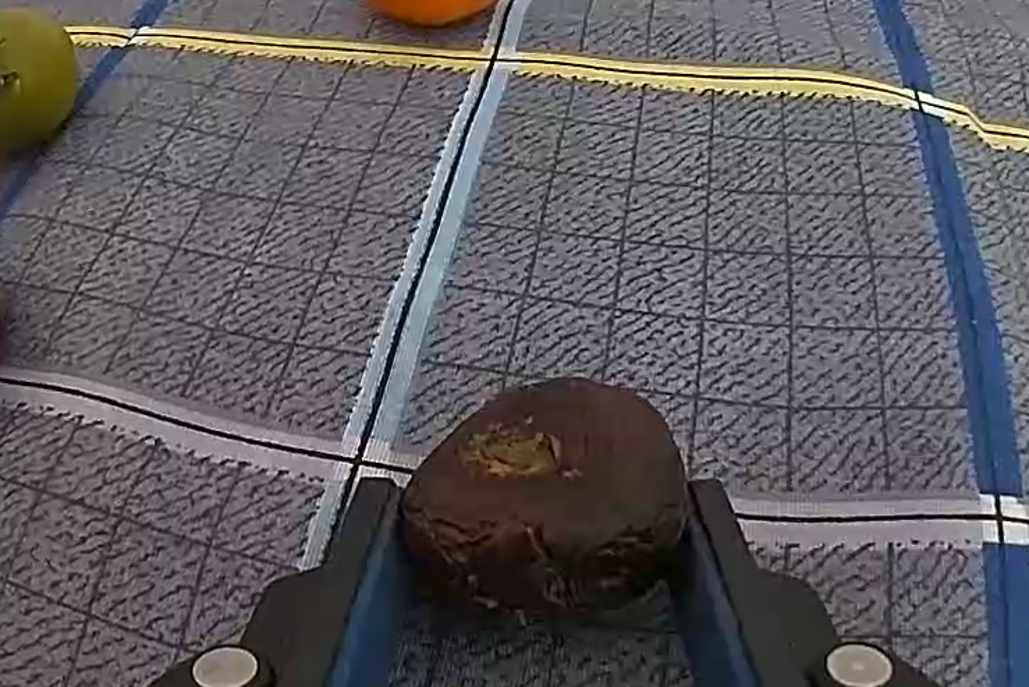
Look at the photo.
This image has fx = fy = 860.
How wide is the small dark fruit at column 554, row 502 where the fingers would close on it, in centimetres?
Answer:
roughly 3.7 cm
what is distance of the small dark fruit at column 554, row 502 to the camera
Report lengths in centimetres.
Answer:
roughly 10.4 cm
